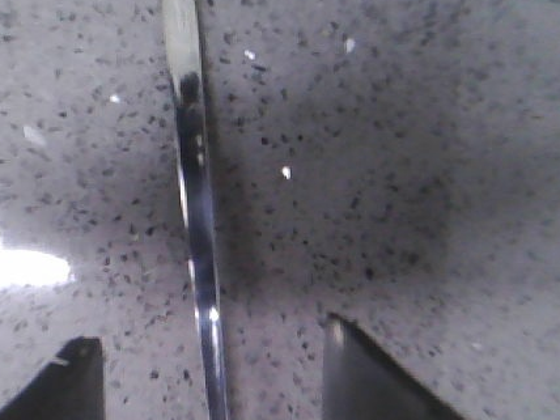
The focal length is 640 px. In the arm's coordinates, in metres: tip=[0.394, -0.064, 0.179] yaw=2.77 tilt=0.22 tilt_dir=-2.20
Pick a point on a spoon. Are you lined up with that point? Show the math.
Spoon: at (190, 172)
Where the gripper would land: (206, 289)
Error right in the image ≈ -0.003 m
Error up in the image ≈ 0.033 m
Image right, in the arm's axes = (cos(yaw), sin(yaw)) = (cos(2.77), sin(2.77)) = (-0.932, 0.363)
Image up, in the arm's axes = (-sin(yaw), cos(yaw)) = (-0.363, -0.932)
Move = error right × image right + error up × image up = -0.003 × (-0.932, 0.363) + 0.033 × (-0.363, -0.932) = (-0.009, -0.032) m
Goal = tip + move = (0.394, -0.064) + (-0.009, -0.032) = (0.385, -0.096) m
Distance to move = √((-0.009)² + (-0.032)²) = 0.033 m
Lined up (within 0.02 m)? 0.033 ≥ 0.02, so no
